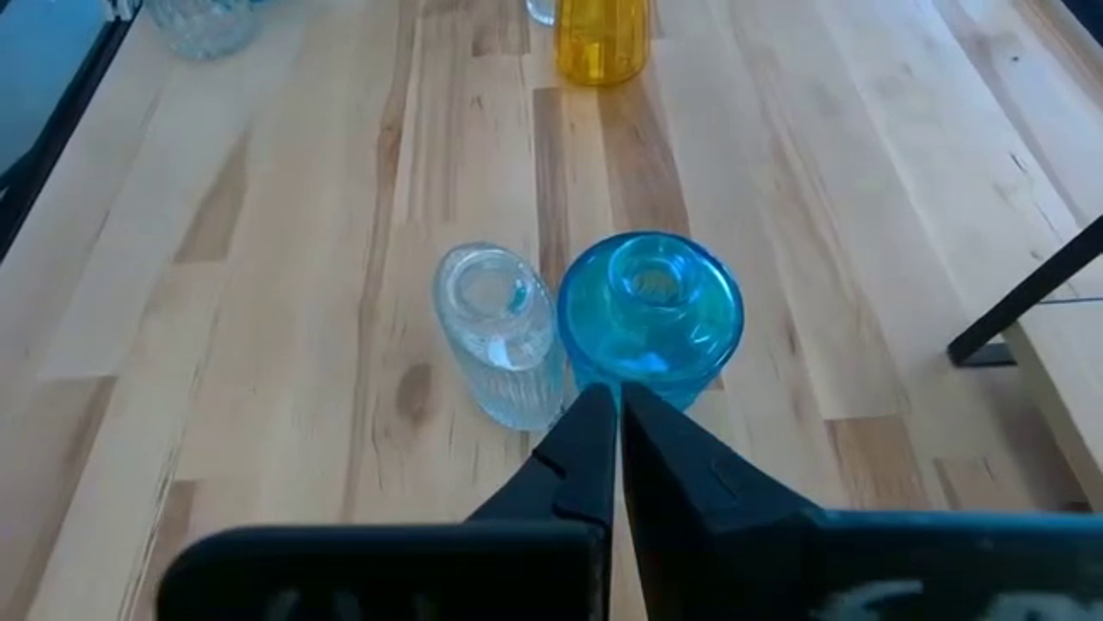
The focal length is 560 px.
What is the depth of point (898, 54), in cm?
39.8
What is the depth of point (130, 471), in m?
0.260
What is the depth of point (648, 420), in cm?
8.6
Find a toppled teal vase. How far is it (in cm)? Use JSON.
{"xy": [648, 292], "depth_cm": 19.8}
